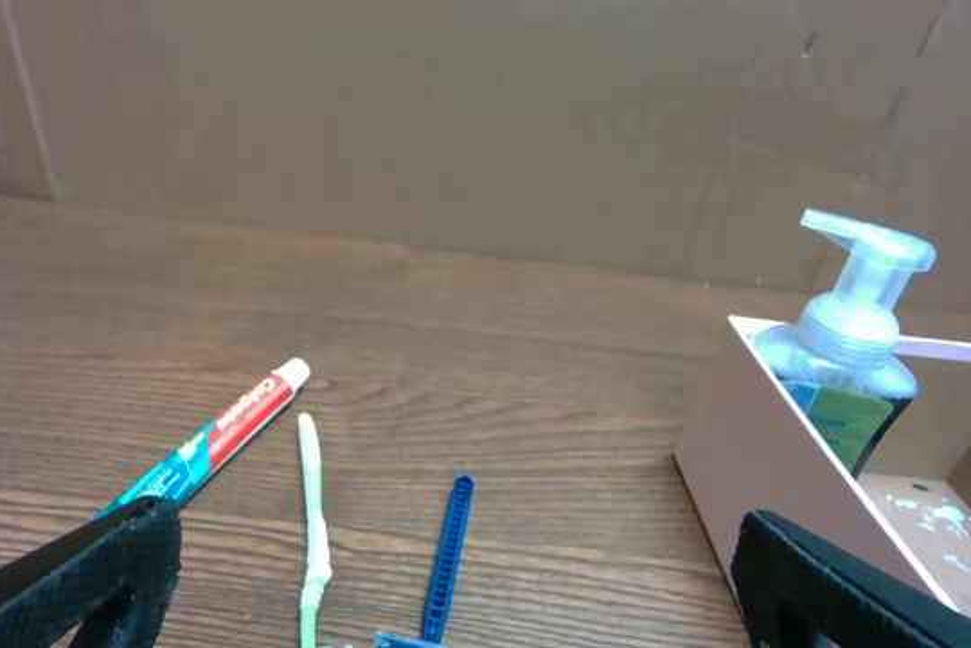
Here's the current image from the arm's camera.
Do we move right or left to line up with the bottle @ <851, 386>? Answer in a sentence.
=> The lateral correction needed for the bottle @ <851, 386> is to the right.
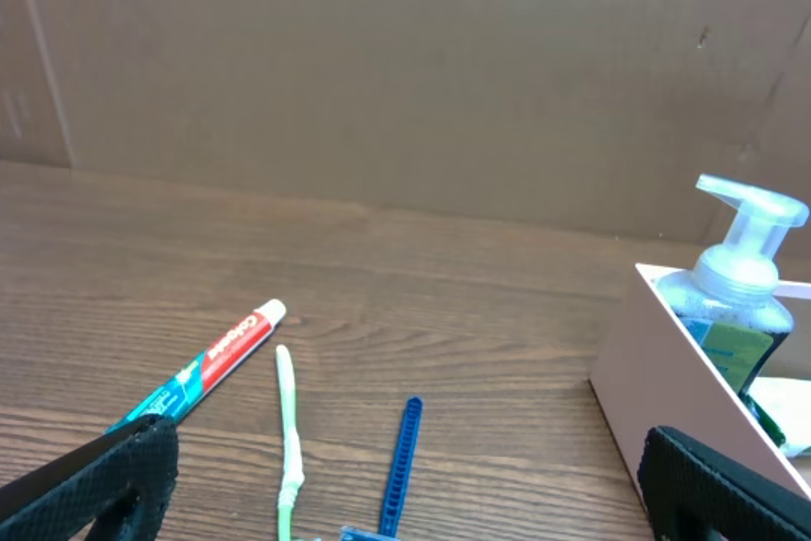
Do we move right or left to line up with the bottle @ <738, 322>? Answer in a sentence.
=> The lateral correction needed for the bottle @ <738, 322> is to the right.
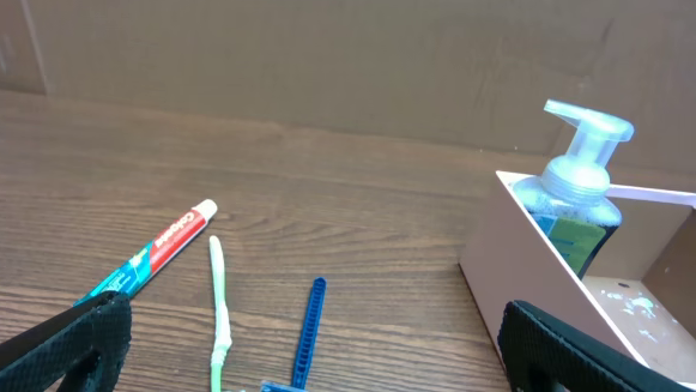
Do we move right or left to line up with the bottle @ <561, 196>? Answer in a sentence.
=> The lateral correction needed for the bottle @ <561, 196> is to the right.
